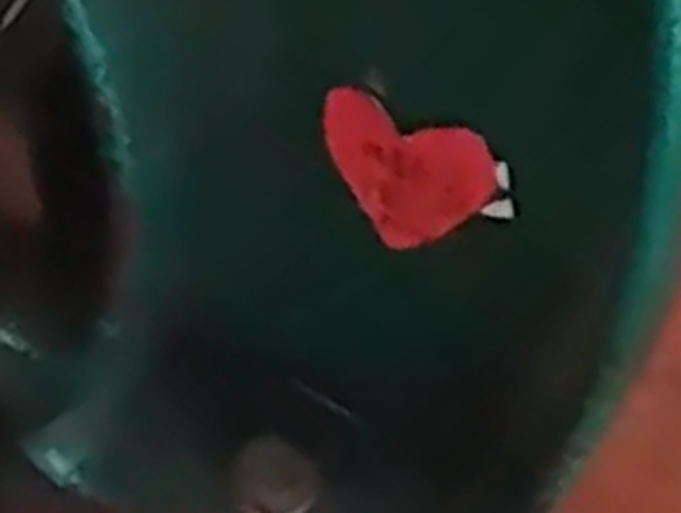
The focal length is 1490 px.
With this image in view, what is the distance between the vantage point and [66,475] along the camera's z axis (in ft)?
1.246

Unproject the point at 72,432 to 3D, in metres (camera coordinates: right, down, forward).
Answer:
(-0.069, 0.045, 0.380)

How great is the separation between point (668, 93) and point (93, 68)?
0.101 metres

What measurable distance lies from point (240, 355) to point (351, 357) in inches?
1.09

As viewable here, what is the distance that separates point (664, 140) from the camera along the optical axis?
0.248 metres

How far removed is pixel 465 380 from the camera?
1.239 feet

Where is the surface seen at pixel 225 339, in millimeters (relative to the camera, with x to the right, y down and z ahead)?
(-29, 21, 371)

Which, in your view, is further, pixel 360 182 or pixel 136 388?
pixel 136 388

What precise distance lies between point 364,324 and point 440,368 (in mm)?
22

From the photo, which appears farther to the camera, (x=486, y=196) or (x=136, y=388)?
(x=136, y=388)

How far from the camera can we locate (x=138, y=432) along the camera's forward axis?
1.254 feet

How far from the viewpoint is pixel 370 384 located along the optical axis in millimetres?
380

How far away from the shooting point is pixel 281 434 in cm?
38.6

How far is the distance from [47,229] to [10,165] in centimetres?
1.7

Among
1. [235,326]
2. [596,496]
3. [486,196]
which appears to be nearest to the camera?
[486,196]

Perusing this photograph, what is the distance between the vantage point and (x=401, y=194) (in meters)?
0.340

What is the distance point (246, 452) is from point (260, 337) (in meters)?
0.033

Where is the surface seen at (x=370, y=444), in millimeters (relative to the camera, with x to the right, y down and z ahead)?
(7, 48, 384)

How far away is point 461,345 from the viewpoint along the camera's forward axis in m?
0.374

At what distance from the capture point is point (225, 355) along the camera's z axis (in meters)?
0.374

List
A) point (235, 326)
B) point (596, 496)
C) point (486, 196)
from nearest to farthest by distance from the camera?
1. point (486, 196)
2. point (235, 326)
3. point (596, 496)

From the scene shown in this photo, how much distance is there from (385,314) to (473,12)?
0.079 metres
